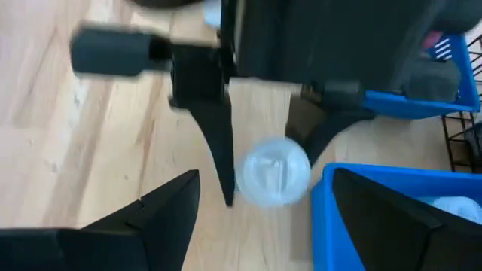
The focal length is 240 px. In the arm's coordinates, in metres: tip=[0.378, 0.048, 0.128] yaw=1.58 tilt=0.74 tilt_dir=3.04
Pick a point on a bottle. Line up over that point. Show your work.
Bottle: at (273, 172)
Spot straight below the gripper: (267, 178)
Gap right in the picture ≈ 0.002 m
Gap up in the picture ≈ 0.002 m
Picture right, in the arm's axes = (cos(yaw), sin(yaw)) = (cos(1.58), sin(1.58)) = (-0.009, 1.000)
Picture up, in the arm's axes = (-sin(yaw), cos(yaw)) = (-1.000, -0.009)
Move = gap right · picture right + gap up · picture up = 0.002 · (-0.009, 1.000) + 0.002 · (-1.000, -0.009) = (-0.002, 0.002) m
Goal = tip + move = (0.378, 0.048) + (-0.002, 0.002) = (0.376, 0.050) m
Length of the move = √((-0.002)² + 0.002²) = 0.003 m
Lined up already (within 0.02 m)? 0.003 < 0.02, so yes
